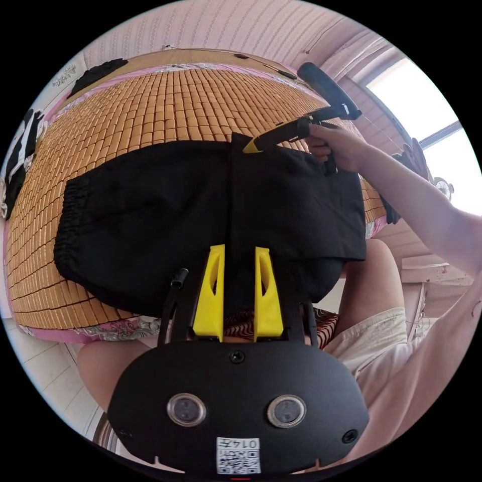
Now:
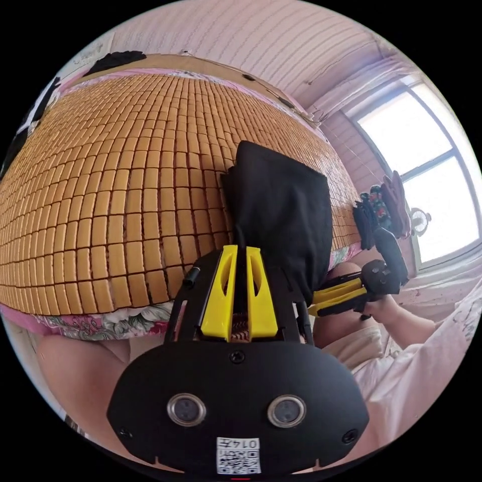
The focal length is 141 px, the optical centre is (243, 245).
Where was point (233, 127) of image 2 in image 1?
[235, 111]
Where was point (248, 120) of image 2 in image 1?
[250, 100]
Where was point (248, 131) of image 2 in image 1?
[252, 112]
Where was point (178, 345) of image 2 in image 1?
on the gripper
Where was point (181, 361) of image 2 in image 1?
on the gripper
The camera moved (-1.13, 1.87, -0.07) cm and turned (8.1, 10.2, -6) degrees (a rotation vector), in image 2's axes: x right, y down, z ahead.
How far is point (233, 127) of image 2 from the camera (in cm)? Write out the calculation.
Same point in image 1: (235, 111)
Lens distortion: too large to triangulate
Estimated depth ≈ 36.1 cm
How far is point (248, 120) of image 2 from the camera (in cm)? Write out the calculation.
Same point in image 1: (250, 100)
Lens distortion: too large to triangulate
Estimated depth ≈ 42.2 cm
